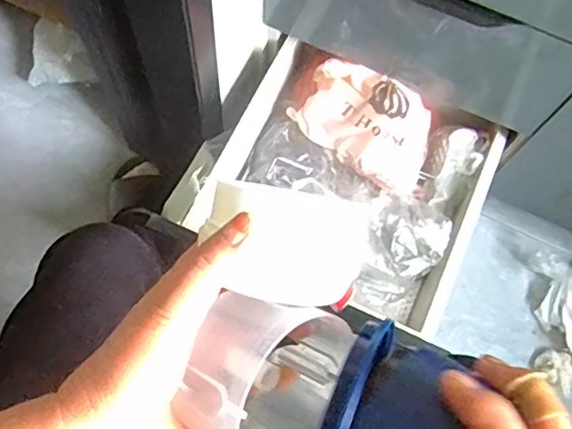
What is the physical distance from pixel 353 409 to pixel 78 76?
95.6 centimetres

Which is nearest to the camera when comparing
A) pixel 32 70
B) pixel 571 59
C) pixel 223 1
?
pixel 223 1

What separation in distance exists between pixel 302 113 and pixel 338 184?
0.133 meters

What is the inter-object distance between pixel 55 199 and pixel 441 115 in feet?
2.329

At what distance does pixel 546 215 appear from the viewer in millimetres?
1137

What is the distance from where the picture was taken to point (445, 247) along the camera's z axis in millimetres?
819

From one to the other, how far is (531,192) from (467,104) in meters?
0.314

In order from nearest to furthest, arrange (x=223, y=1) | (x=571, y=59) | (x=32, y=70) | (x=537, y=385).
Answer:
(x=537, y=385), (x=223, y=1), (x=571, y=59), (x=32, y=70)

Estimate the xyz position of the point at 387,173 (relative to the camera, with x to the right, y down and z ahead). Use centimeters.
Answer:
(16.2, -6.5, 91.1)

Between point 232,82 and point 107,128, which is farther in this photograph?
point 107,128

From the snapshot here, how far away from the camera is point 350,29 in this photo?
1.033 m

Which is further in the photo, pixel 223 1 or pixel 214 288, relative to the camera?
pixel 223 1

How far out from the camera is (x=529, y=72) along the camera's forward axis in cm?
94.1

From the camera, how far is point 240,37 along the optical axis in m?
0.860

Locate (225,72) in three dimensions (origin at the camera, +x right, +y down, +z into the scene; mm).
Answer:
(-96, -226, 907)

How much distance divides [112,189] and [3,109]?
29.6 cm

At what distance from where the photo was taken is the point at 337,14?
103.0 cm

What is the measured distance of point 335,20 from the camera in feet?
3.388

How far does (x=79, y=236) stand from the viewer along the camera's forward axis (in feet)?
1.857

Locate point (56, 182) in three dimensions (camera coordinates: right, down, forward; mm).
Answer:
(-432, -60, 1071)

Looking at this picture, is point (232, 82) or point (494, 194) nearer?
point (232, 82)

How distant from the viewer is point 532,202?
1136 millimetres

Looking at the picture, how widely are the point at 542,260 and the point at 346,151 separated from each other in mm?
421
